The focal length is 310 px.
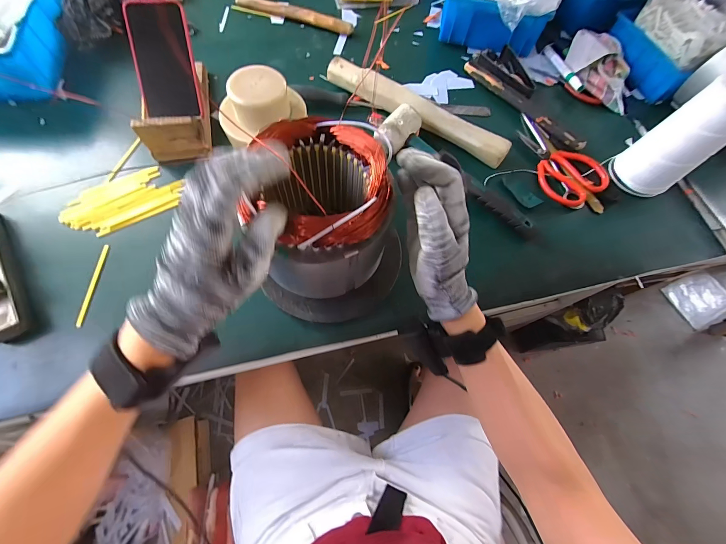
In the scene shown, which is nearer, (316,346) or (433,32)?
(316,346)

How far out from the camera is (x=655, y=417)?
3.366 ft

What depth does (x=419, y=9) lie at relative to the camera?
0.650m

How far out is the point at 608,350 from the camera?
1.106m

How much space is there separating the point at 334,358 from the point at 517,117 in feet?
2.752

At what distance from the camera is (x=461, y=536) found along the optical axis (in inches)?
16.00

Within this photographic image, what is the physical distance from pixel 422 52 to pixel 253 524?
2.808ft

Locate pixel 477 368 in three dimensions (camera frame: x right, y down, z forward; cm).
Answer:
(11.6, 9.8, 31.8)

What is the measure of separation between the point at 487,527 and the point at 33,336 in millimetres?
645

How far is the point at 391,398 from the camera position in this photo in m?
1.011

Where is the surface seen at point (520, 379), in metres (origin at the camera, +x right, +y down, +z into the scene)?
(0.158, 0.108, 0.316)

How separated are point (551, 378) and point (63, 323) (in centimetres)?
127.8

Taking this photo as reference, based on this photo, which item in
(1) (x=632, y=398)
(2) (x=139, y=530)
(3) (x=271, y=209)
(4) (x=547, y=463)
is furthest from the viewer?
(1) (x=632, y=398)

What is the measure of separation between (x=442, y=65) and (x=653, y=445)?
1.357 metres

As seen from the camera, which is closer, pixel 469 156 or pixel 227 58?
pixel 469 156

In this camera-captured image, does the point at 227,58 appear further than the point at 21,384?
Yes

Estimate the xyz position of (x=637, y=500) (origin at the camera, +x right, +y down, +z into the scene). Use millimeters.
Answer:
(877, 731, 1004)

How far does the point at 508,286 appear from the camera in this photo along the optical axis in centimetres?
45.9

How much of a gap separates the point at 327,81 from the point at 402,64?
0.510 feet

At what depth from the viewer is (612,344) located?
110.6cm

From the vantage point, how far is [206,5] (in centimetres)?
63.7

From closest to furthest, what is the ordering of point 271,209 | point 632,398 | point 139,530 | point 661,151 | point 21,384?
1. point 271,209
2. point 21,384
3. point 661,151
4. point 139,530
5. point 632,398

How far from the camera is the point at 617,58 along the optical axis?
0.544 meters
